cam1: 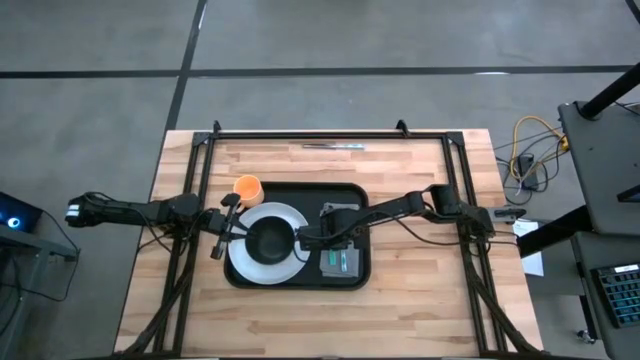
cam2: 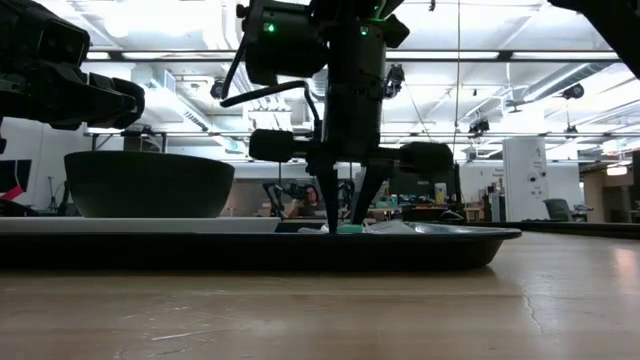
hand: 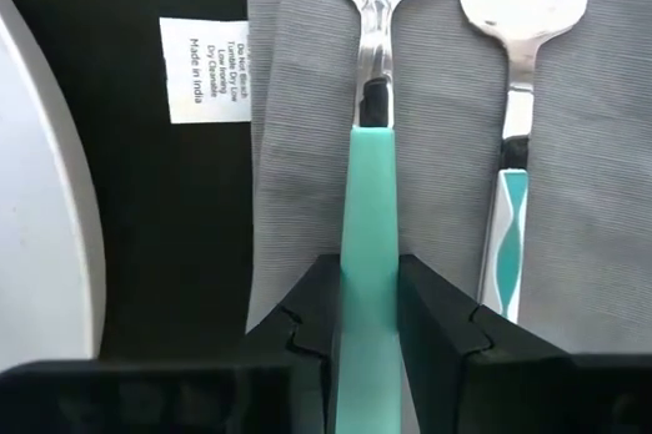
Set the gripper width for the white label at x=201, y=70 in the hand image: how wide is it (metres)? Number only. 0.02
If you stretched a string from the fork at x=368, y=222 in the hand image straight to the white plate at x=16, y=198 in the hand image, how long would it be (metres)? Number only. 0.10
